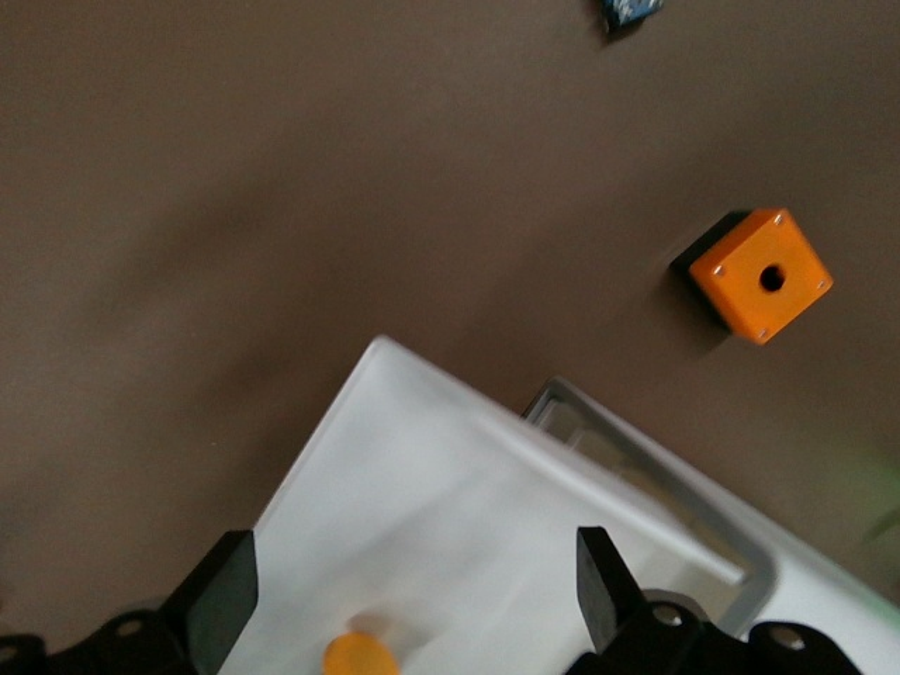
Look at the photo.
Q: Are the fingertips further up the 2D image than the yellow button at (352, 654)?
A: yes
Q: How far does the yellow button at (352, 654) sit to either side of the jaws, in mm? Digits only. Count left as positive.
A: 36
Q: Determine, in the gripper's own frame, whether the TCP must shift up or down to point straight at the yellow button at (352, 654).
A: down
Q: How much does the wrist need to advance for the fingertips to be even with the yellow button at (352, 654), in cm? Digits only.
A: 8.0
